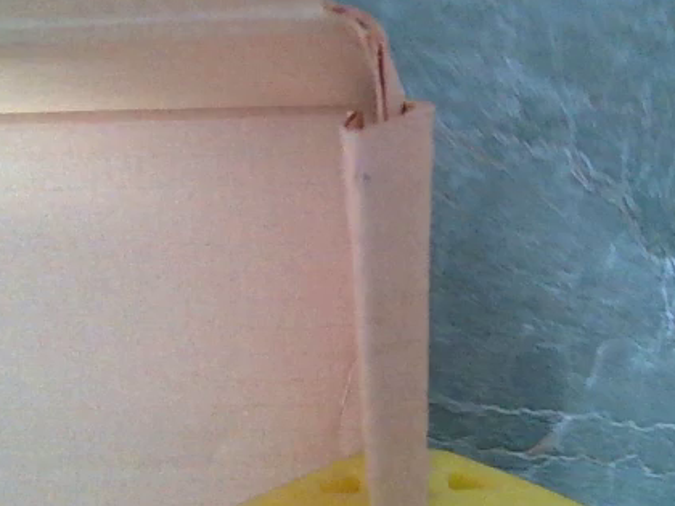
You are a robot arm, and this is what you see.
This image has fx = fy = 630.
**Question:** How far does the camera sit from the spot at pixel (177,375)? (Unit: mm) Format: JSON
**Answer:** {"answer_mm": 136}

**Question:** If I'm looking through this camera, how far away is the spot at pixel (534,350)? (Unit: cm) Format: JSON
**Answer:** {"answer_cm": 14.3}

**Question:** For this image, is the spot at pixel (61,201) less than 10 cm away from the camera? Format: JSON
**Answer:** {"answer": false}

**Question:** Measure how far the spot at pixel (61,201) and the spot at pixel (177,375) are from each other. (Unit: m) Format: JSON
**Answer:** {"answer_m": 0.045}

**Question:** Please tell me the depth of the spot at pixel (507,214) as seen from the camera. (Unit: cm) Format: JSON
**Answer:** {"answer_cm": 14.5}

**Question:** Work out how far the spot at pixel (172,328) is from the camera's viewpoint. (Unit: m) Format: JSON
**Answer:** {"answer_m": 0.137}

